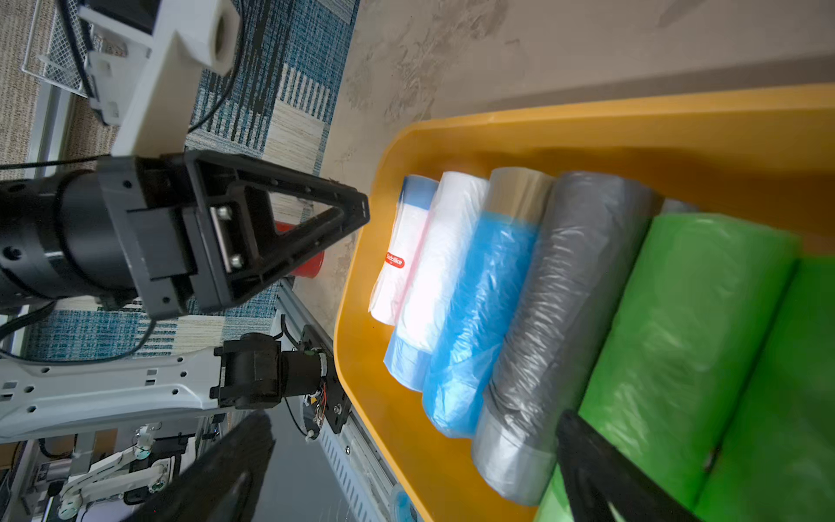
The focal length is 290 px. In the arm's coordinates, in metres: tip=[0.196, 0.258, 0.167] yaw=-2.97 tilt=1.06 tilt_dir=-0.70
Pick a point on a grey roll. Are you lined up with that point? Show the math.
Grey roll: at (555, 316)
Going straight down, the gripper lands at: (525, 402)
Gap right in the picture ≈ 0.018 m
Gap up in the picture ≈ 0.036 m
Picture right, in the arm's axes = (cos(yaw), sin(yaw)) = (cos(-2.97), sin(-2.97)) = (-0.985, -0.171)
Picture up, in the arm's axes = (-sin(yaw), cos(yaw)) = (0.171, -0.985)
Move = gap right × picture right + gap up × picture up = 0.018 × (-0.985, -0.171) + 0.036 × (0.171, -0.985) = (-0.012, -0.039) m
Target = tip + move = (0.196, 0.258) + (-0.012, -0.039) = (0.184, 0.219) m
Length of the move = √((-0.012)² + (-0.039)²) = 0.041 m
Lined up (within 0.02 m)? 0.041 ≥ 0.02, so no
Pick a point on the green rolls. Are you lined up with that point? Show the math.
Green rolls: at (686, 344)
Going straight down, the gripper lands at: (525, 402)
Gap right in the picture ≈ 0.062 m
Gap up in the picture ≈ 0.025 m
Picture right, in the arm's axes = (cos(yaw), sin(yaw)) = (cos(-2.97), sin(-2.97)) = (-0.985, -0.171)
Picture up, in the arm's axes = (-sin(yaw), cos(yaw)) = (0.171, -0.985)
Move = gap right × picture right + gap up × picture up = 0.062 × (-0.985, -0.171) + 0.025 × (0.171, -0.985) = (-0.057, -0.035) m
Target = tip + move = (0.196, 0.258) + (-0.057, -0.035) = (0.139, 0.223) m
Length of the move = √((-0.057)² + (-0.035)²) = 0.067 m
Lined up (within 0.02 m)? 0.067 ≥ 0.02, so no
